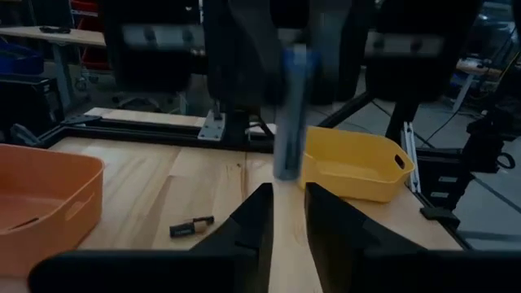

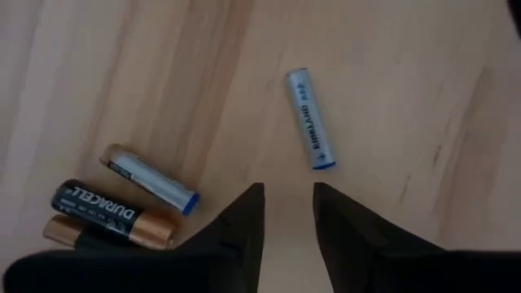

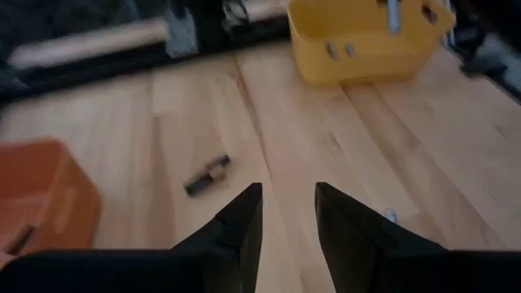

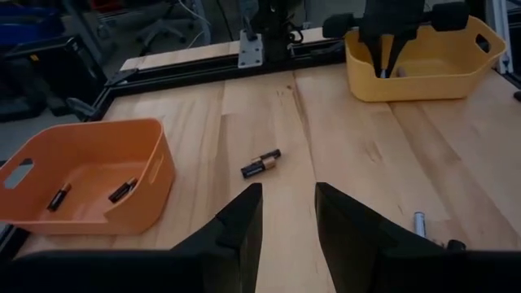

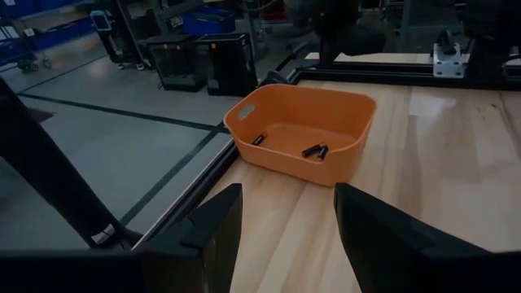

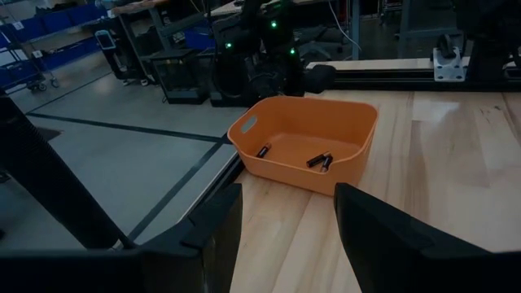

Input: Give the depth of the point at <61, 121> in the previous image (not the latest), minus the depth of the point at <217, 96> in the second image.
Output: 2649 millimetres
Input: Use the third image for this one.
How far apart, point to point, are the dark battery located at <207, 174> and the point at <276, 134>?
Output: 101 millimetres
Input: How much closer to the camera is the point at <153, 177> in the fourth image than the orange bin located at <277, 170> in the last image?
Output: 67 millimetres
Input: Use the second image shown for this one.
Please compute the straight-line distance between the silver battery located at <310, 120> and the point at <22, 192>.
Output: 128 millimetres
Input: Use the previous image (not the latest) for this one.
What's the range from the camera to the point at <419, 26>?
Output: 2347 millimetres
